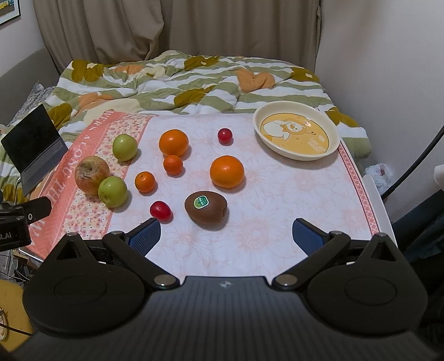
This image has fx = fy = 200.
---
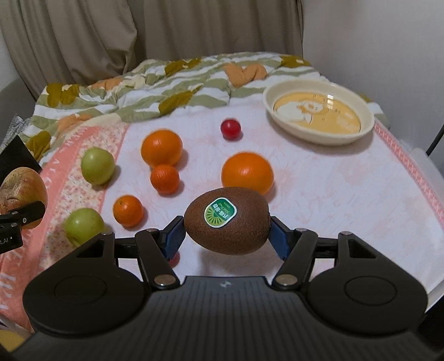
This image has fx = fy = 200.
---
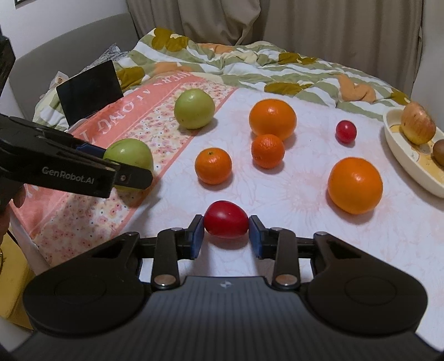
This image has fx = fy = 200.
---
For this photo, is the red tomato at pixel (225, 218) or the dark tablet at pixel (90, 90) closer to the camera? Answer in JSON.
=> {"value": "red tomato"}
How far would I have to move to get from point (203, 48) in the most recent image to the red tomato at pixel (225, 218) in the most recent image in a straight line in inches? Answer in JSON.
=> {"value_in": 42.4}
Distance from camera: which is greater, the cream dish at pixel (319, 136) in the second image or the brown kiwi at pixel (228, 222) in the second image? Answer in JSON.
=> {"value": "cream dish"}
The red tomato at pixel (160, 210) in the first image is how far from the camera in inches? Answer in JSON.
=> {"value_in": 11.9}
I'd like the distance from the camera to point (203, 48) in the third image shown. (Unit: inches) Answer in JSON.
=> {"value_in": 37.9}
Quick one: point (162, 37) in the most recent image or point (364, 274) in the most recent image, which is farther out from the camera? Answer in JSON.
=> {"value": "point (162, 37) in the most recent image"}
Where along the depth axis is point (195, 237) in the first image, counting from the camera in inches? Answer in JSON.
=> {"value_in": 11.7}
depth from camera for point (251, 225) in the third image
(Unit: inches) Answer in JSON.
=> {"value_in": 4.9}
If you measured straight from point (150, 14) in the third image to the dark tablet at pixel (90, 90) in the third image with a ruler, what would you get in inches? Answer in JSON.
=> {"value_in": 39.5}
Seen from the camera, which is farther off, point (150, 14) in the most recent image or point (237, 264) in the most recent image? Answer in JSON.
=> {"value": "point (150, 14) in the most recent image"}
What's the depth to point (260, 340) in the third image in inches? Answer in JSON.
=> {"value_in": 1.3}
